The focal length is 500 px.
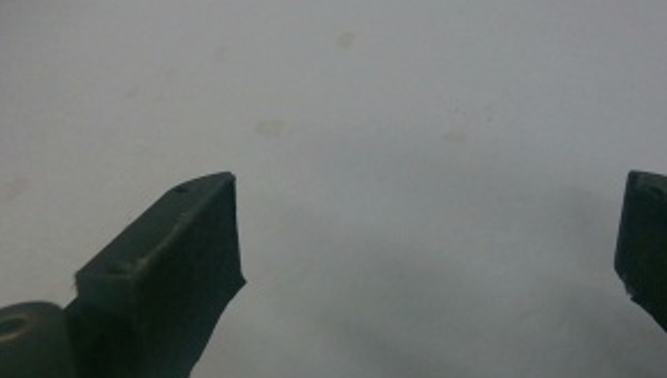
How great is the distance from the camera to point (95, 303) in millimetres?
65

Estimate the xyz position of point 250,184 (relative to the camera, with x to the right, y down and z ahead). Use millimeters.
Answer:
(-24, -2, 153)

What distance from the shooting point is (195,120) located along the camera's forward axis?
0.569ft

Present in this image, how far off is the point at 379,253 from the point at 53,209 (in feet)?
0.356

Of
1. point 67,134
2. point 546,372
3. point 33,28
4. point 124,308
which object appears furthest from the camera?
point 33,28

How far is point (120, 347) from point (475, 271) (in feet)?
0.267

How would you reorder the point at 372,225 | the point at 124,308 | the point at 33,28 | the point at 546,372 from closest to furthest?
the point at 124,308
the point at 546,372
the point at 372,225
the point at 33,28

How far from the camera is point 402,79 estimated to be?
159 mm

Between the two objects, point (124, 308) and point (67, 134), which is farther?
point (67, 134)

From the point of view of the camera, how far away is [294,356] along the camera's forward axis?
12.1 cm

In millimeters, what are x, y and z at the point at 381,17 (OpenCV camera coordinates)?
(18, -63, 179)

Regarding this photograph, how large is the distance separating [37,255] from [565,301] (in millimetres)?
149

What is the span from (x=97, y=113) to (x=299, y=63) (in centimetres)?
7.7

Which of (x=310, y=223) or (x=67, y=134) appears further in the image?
(x=67, y=134)

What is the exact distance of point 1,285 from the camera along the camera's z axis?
15.6cm

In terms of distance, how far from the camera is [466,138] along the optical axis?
0.141 meters

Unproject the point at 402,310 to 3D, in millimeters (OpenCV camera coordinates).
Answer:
(17, 29, 119)

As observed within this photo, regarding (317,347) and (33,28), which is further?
(33,28)

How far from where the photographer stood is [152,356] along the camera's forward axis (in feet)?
0.221

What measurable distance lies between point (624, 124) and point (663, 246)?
6.5cm

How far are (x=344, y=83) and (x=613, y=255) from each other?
96 mm

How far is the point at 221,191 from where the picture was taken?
88 millimetres

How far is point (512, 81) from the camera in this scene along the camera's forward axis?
14.7 cm
